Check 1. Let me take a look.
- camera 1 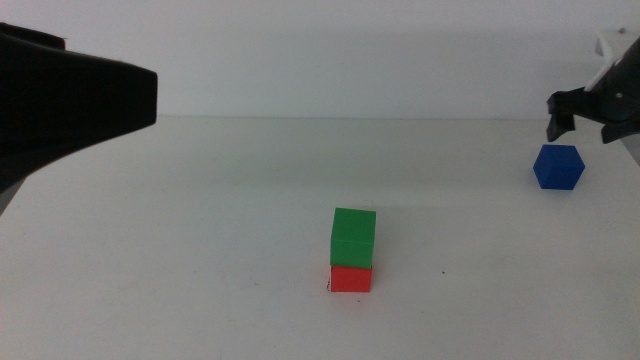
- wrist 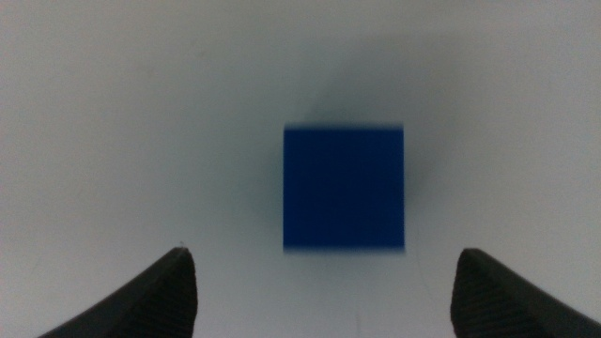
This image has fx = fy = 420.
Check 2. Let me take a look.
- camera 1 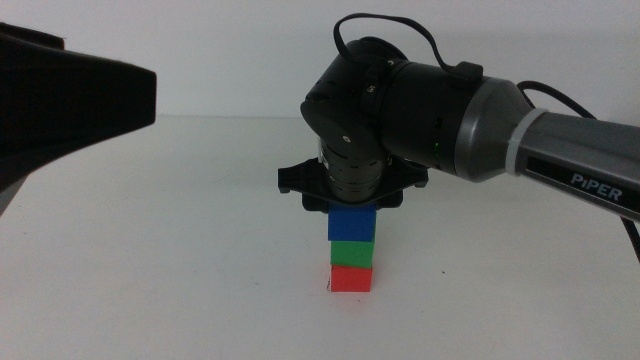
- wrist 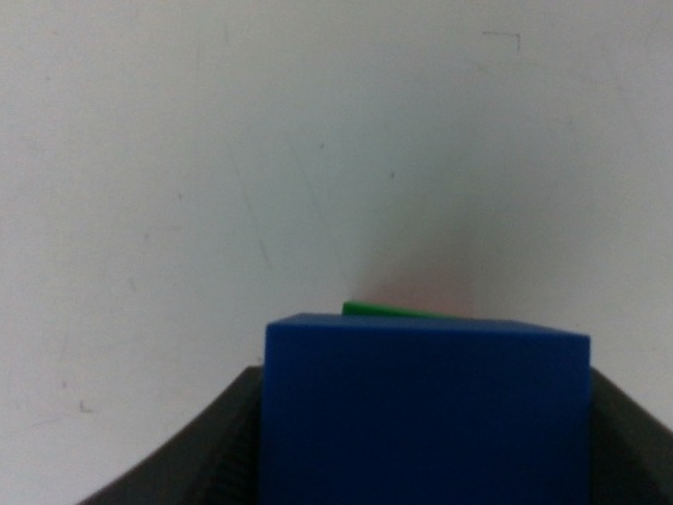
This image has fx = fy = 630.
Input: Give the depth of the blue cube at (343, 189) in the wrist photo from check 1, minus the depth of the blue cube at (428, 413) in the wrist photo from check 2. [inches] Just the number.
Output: 2.7
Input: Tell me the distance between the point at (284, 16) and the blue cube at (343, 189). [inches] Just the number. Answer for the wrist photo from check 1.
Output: 4.4
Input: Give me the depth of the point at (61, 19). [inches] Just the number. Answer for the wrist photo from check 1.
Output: 9.3
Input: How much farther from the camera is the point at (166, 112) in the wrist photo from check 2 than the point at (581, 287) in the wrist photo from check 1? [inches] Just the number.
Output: 1.5
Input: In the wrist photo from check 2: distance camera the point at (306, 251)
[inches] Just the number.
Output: 10.0
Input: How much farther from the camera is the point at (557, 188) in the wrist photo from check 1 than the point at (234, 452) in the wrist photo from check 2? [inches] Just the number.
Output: 5.0
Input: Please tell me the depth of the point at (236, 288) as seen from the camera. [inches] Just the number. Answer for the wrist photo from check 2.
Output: 10.0
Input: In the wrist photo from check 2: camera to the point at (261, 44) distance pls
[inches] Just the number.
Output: 10.3
